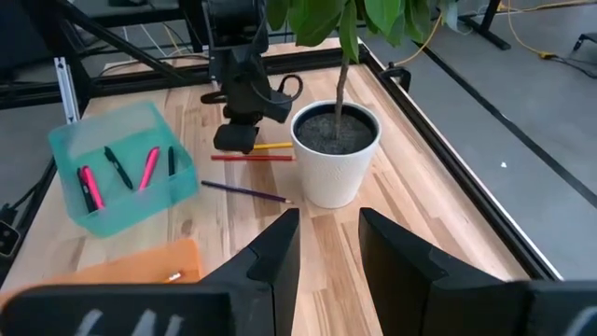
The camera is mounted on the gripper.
jaw tips to the plant pot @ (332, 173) forward along the gripper's pointing direction - 0.302 m
